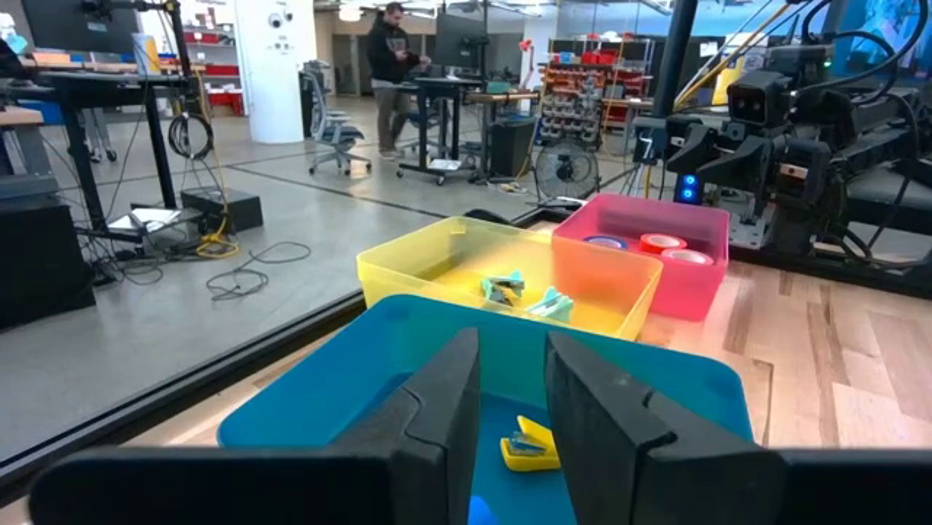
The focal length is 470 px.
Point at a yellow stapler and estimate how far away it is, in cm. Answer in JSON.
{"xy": [529, 449], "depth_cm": 31.5}
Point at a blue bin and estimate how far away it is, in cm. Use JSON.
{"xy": [347, 376], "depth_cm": 33.4}
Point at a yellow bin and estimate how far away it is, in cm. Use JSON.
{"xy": [434, 263], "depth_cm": 56.6}
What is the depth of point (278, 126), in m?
5.370
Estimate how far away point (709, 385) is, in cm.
30.2
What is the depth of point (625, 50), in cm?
420.7
